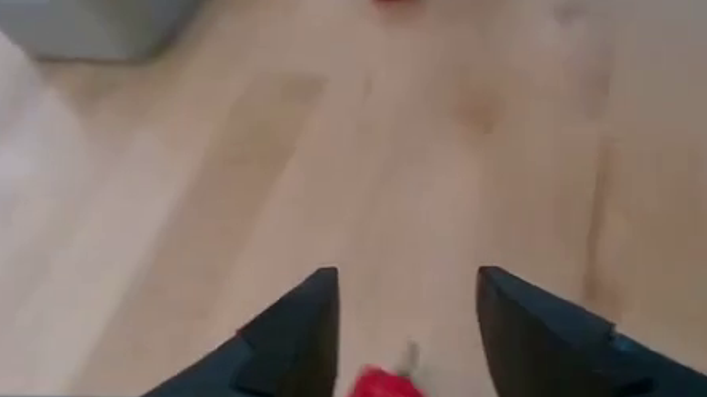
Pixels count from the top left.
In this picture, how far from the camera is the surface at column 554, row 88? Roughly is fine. 25 cm
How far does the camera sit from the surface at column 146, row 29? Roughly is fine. 32 cm
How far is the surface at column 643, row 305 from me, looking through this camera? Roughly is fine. 18 cm
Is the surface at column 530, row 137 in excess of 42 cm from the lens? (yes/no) No
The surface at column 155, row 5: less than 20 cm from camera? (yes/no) No
